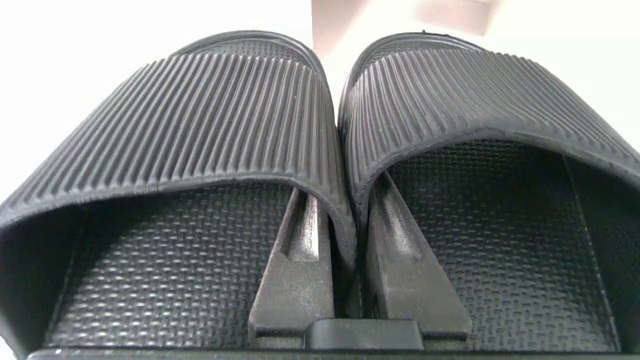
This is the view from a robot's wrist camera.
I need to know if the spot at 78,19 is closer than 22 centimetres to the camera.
no
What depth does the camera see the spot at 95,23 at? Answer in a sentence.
It's roughly 34.9 centimetres from the lens.
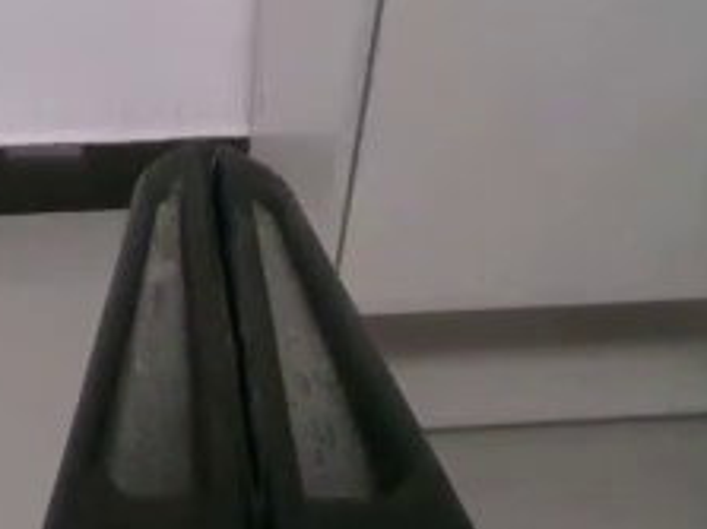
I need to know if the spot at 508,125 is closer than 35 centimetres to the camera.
no
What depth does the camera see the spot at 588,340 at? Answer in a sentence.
It's roughly 76.0 centimetres from the lens.
